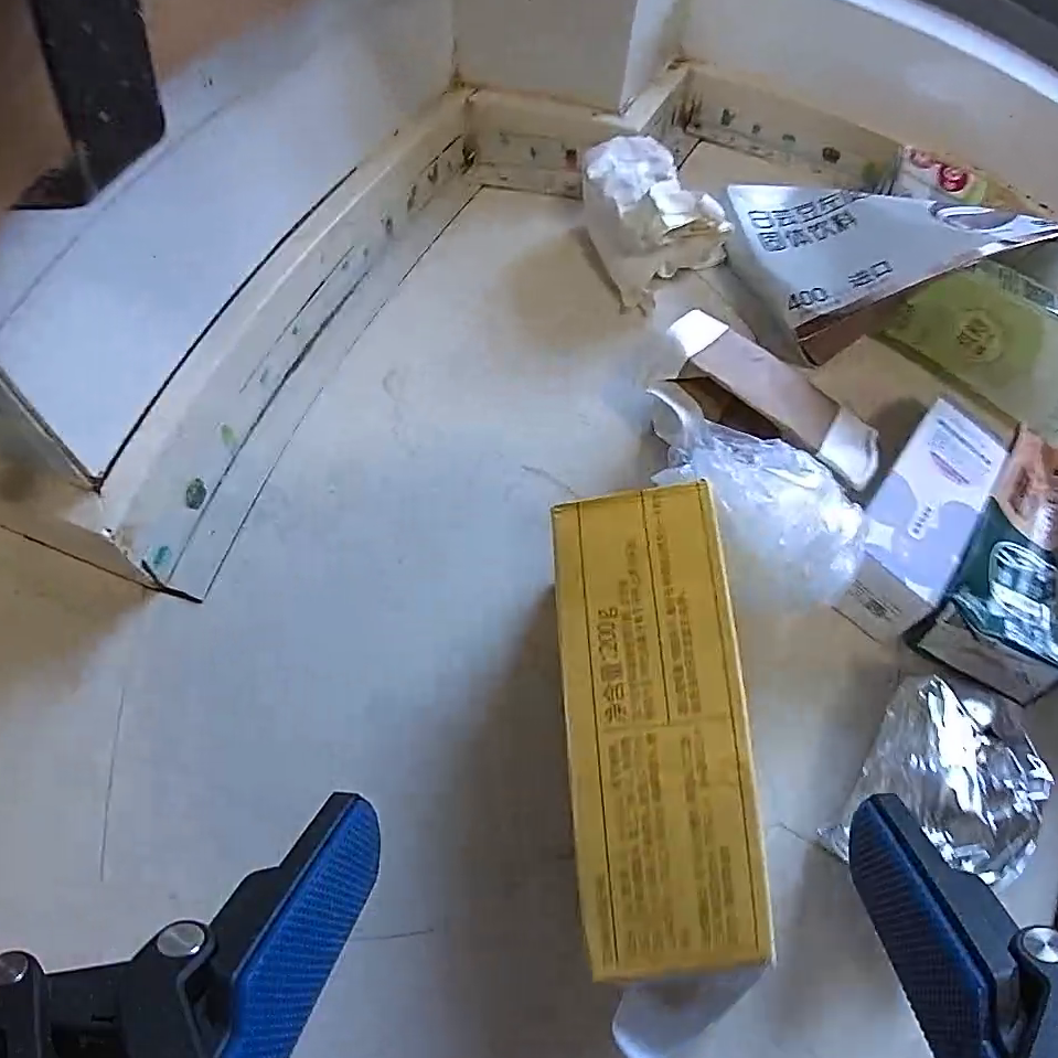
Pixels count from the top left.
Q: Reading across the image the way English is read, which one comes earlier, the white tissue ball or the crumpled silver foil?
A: The white tissue ball.
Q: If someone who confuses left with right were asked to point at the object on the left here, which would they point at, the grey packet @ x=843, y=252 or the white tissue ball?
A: The grey packet.
